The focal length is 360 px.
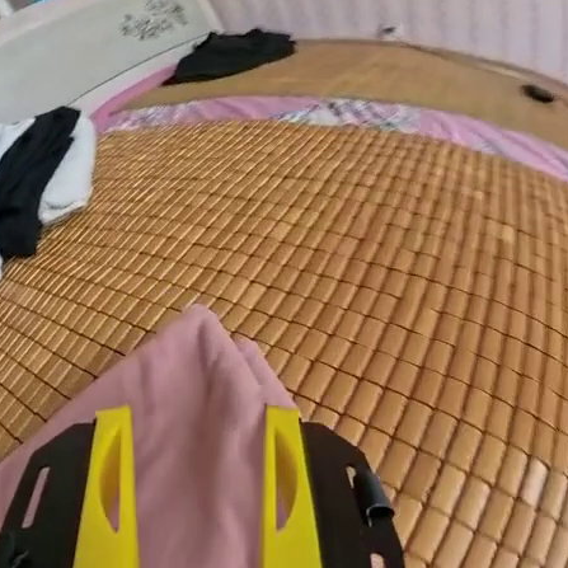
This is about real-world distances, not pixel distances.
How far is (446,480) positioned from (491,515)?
0.05 m

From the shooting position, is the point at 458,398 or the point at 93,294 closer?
the point at 458,398

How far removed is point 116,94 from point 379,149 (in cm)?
107.9

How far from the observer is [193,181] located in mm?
646

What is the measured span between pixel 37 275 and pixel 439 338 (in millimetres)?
606

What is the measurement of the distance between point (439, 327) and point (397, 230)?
0.16 metres

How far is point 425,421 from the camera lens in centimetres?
28.7

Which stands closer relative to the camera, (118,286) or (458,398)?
(458,398)

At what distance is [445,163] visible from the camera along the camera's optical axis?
603 mm

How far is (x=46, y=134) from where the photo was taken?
0.59m

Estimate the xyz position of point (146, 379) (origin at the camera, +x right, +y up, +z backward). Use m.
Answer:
(-0.108, -0.072, -0.261)

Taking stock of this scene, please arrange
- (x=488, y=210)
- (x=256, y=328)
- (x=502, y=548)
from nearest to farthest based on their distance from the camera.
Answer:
(x=502, y=548)
(x=256, y=328)
(x=488, y=210)

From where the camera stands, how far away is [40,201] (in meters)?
0.57

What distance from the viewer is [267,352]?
0.36 metres

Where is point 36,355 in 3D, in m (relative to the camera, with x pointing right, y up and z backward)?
(-0.332, -0.077, -0.398)

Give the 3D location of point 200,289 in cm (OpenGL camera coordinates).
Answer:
(-10.2, -0.4, -43.5)

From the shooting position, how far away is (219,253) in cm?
48.2

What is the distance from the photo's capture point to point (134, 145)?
2.838 feet

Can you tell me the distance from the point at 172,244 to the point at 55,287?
19.9 centimetres

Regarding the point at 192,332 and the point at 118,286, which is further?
the point at 118,286

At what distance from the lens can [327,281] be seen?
42.4cm

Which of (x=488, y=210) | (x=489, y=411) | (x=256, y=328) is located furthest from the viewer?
(x=488, y=210)

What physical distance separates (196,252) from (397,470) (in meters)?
0.37
